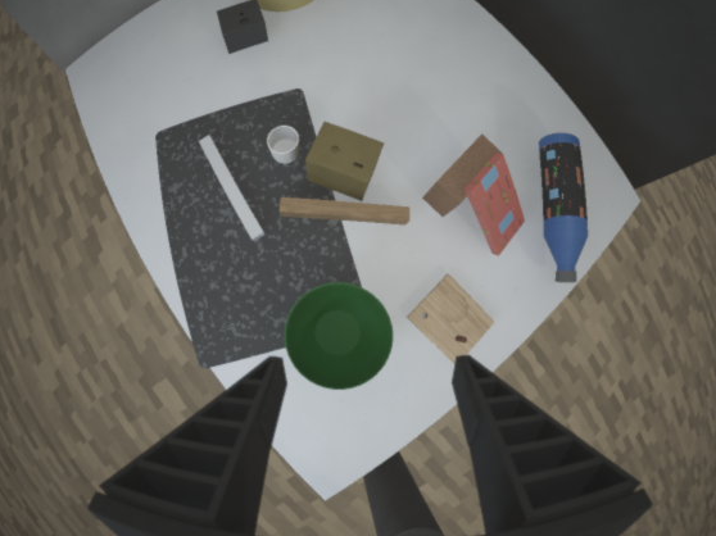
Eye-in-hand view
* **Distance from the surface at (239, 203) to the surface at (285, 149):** 9 cm
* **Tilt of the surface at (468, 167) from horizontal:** 0°
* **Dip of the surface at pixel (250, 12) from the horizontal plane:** 1°
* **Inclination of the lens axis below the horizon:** 82°
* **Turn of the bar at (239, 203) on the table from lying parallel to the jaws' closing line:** 57°
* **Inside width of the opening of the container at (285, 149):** 3 cm
